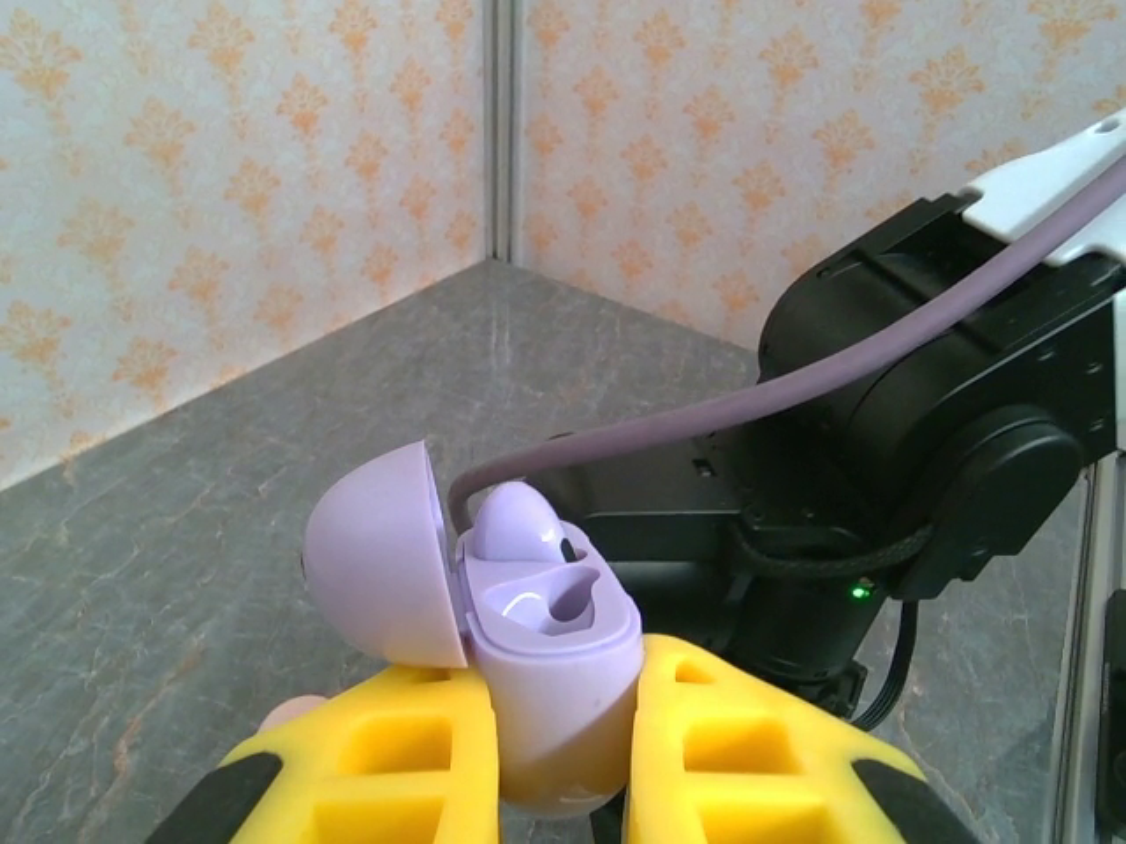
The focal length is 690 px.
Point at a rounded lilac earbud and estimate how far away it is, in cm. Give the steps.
Pixel: (518, 528)
Edges: (475, 522), (558, 522)
Size in the image = 558 - 475 = 83 px
Real size: about 1.2 cm
Distance = focal length * real size / size in the image = 690 * 1.2 / 83 = 10.0 cm
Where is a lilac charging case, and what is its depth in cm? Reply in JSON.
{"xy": [549, 625], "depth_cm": 8.4}
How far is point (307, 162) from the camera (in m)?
0.68
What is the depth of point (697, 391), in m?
0.69
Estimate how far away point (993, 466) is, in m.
0.15
